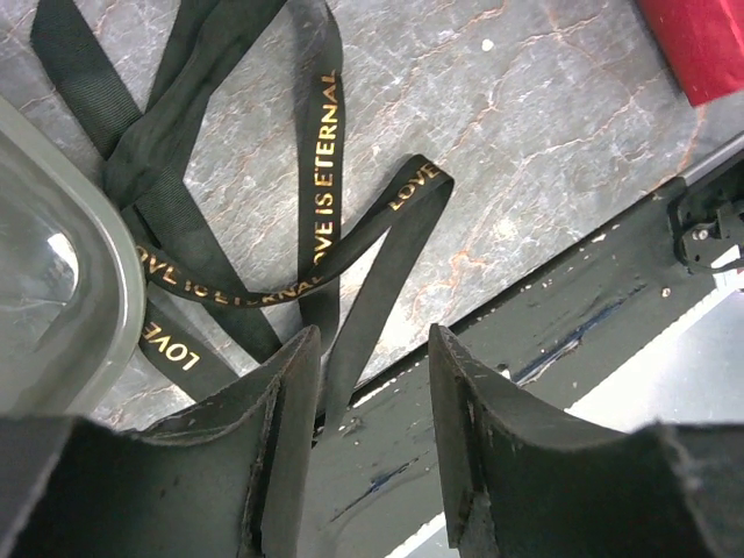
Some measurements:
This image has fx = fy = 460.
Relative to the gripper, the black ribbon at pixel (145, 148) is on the left.
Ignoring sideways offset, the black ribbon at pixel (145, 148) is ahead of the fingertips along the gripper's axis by 106 mm.
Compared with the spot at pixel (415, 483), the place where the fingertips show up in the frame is higher.
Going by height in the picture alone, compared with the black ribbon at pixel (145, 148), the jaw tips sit lower.
